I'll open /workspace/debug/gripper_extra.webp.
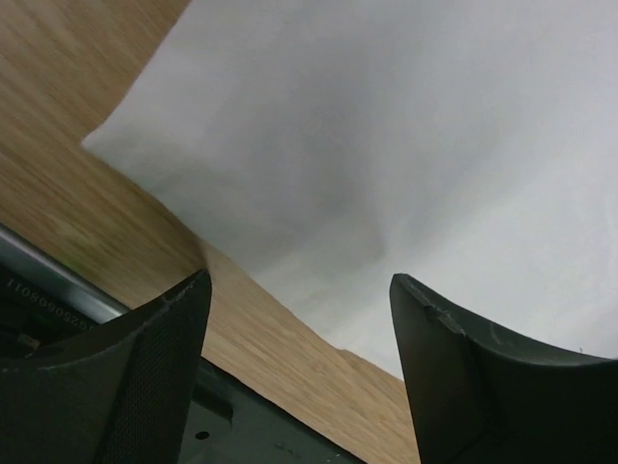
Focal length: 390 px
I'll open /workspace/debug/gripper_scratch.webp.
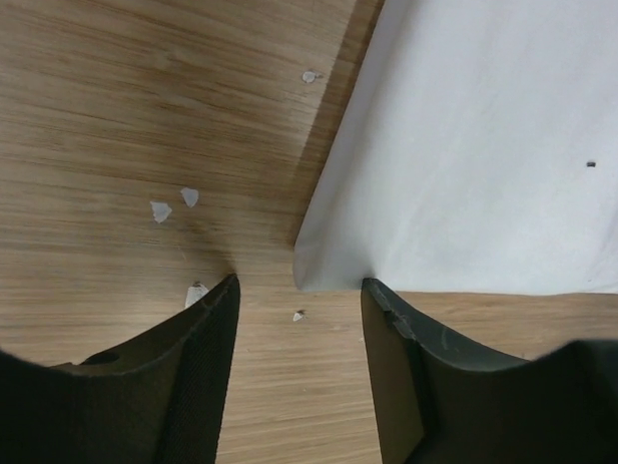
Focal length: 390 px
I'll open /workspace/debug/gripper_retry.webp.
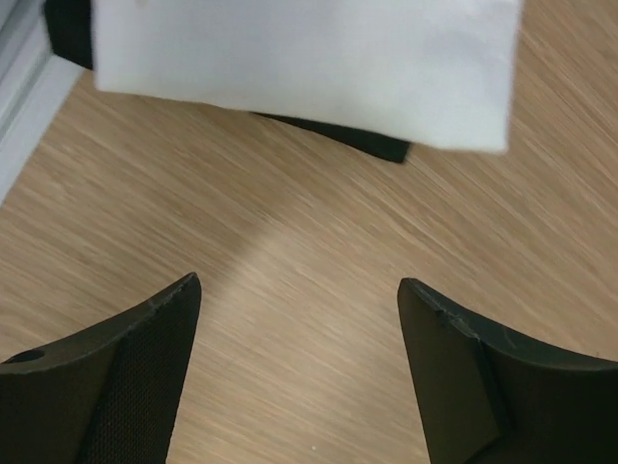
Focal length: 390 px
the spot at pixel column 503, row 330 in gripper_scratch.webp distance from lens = 24.6 centimeters
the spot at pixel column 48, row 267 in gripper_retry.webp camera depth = 25.6 centimeters
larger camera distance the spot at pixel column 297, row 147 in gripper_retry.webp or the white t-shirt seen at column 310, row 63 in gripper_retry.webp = The spot at pixel column 297, row 147 in gripper_retry.webp
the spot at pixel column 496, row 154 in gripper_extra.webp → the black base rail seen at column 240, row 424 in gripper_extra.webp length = 17.4 centimeters
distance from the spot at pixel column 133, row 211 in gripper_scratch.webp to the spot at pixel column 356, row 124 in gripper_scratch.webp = 7.3 centimeters
